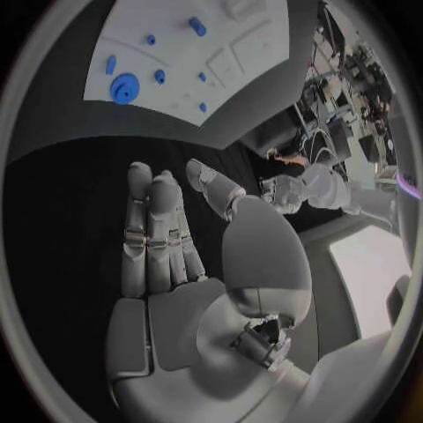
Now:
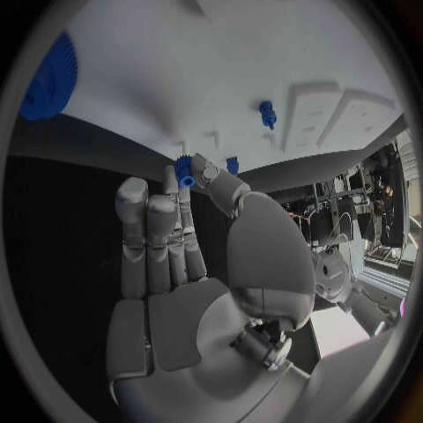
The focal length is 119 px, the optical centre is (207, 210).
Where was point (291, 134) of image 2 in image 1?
[221, 78]
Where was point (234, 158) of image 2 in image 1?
[203, 104]
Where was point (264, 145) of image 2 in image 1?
[214, 90]
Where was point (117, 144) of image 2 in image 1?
[146, 116]
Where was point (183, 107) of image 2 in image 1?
[172, 90]
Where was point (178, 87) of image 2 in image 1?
[169, 85]
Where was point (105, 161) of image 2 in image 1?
[138, 130]
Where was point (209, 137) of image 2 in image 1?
[185, 98]
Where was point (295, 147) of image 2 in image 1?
[232, 83]
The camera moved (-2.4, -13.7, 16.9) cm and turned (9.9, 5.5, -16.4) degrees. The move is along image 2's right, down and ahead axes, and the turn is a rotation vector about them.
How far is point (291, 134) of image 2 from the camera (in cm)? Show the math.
In image 1: (221, 78)
Lens distortion: too large to triangulate
Depth ≈ 11.7 cm
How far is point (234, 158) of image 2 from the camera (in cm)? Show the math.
In image 1: (203, 104)
Lens distortion: too large to triangulate
Depth ≈ 18.9 cm
